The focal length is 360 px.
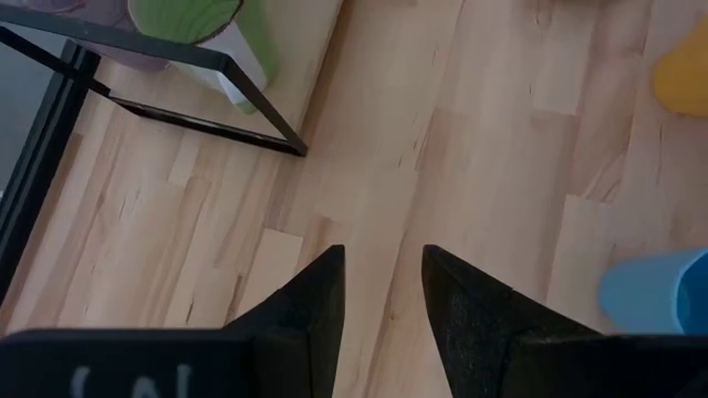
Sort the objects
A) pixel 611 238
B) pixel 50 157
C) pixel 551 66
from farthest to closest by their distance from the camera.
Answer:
pixel 50 157
pixel 551 66
pixel 611 238

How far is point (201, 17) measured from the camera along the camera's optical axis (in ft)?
0.79

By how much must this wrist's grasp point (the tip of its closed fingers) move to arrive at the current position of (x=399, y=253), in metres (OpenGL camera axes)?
(0.031, -0.029, -0.232)

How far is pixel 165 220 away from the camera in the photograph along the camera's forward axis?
0.37 m

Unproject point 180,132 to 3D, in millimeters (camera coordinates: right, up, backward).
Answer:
(-190, 77, -386)

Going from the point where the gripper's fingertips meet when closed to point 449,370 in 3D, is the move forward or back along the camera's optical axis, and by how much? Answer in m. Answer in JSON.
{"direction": "back", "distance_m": 0.024}

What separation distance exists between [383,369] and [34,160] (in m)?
0.42

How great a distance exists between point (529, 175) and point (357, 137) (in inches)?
6.69

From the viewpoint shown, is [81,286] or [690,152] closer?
[690,152]

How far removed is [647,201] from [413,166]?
217 millimetres

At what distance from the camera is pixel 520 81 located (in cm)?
35.6

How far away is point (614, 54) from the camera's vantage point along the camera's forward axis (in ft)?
1.15

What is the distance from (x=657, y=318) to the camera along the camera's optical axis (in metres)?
0.24

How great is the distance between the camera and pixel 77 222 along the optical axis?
1.252ft

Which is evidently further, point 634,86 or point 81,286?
point 81,286

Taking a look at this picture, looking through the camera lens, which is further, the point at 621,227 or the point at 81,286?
the point at 81,286

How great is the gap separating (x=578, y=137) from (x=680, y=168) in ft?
0.31

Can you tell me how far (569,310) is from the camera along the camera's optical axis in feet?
1.04

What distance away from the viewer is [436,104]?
361mm

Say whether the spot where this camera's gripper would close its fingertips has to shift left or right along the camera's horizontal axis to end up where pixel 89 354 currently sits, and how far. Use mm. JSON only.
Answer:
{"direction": "left", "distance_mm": 36}

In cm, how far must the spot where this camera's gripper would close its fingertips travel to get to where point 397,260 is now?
23.5

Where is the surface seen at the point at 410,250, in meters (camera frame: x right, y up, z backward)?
(0.052, -0.045, -0.341)

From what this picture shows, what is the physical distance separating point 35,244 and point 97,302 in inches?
3.95

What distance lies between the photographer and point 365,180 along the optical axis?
1.168ft

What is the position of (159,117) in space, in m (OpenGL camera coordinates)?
(-0.206, 0.089, -0.373)

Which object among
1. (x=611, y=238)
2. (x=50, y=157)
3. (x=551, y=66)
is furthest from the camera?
(x=50, y=157)

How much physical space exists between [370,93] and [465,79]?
0.320 feet
